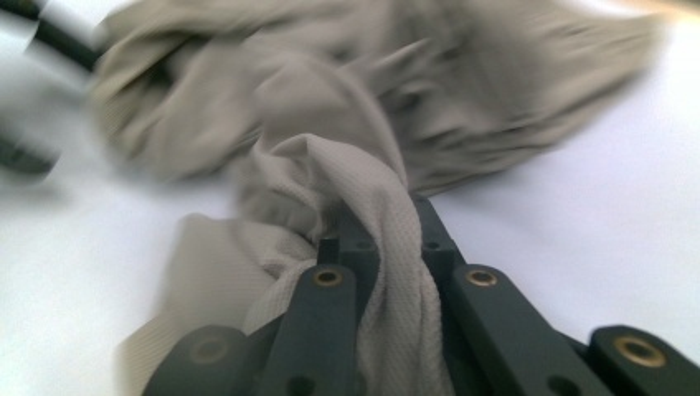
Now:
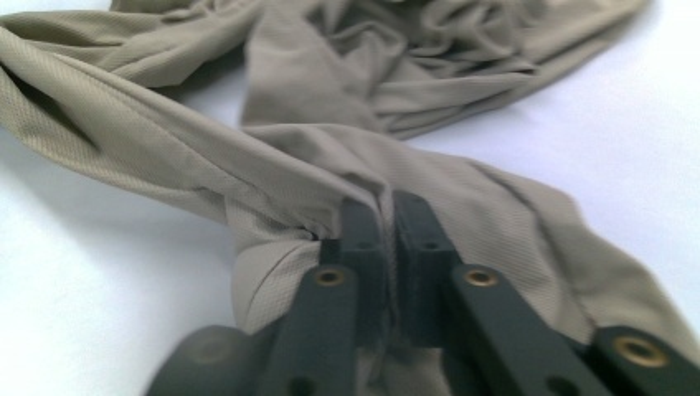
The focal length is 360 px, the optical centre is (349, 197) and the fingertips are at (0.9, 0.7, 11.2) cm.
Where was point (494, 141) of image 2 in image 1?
[505, 201]
